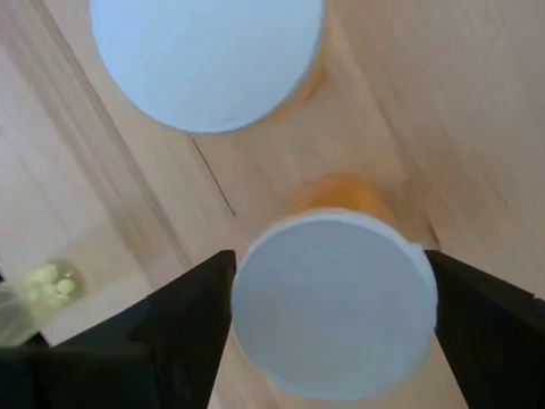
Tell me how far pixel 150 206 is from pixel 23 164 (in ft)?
0.192

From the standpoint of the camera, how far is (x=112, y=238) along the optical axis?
16.6 cm

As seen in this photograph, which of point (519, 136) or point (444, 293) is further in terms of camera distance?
point (519, 136)

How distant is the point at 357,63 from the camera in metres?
0.127

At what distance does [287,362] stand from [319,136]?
82 millimetres

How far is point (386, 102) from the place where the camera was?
128 mm

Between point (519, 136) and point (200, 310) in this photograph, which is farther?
point (519, 136)

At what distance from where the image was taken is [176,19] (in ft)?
0.229

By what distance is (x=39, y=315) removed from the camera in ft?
0.545

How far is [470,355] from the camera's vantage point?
8.0cm

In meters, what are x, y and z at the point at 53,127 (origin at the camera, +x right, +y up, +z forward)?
(-0.089, 0.031, 0.158)

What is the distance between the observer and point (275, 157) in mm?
141

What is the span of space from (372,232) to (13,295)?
153 mm

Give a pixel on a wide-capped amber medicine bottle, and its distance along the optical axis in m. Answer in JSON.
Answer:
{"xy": [334, 307], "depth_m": 0.078}

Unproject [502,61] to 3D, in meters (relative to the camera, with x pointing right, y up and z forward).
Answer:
(0.077, 0.048, 0.117)

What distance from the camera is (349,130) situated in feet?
0.436

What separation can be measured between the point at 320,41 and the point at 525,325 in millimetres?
64
